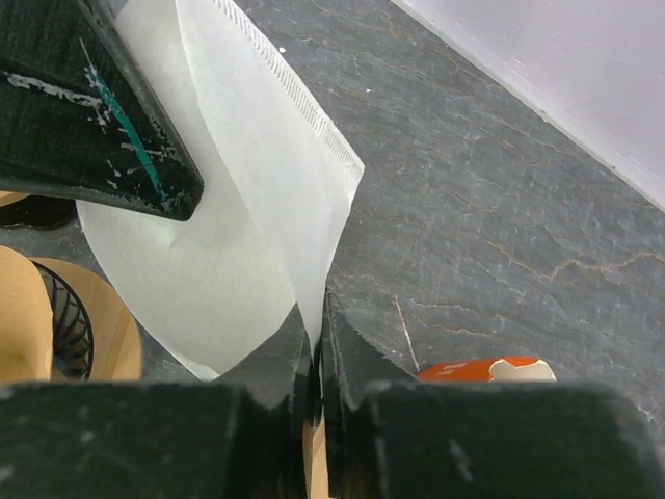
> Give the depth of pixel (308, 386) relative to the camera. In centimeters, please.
7.6 cm
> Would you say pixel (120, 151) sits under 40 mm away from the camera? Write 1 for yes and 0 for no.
0
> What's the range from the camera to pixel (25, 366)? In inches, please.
9.3 in
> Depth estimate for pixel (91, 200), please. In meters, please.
0.107 m
